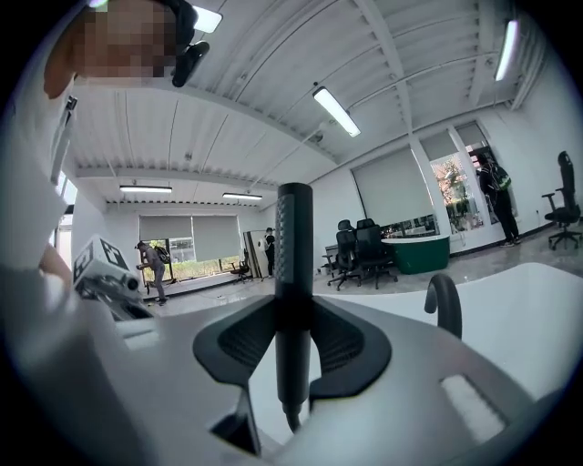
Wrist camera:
1. Judging by depth only, is pixel (351, 206) nearer to the viewer than pixel (397, 262)?
A: Yes
B: No
B
2. What depth does the camera see pixel (390, 217) at?
A: 2.72 meters
B: 1.76 meters
A
3. Quick one: depth of pixel (413, 191)?
A: 5.42 meters
B: 2.33 meters
C: 8.26 meters
D: 3.55 meters
B
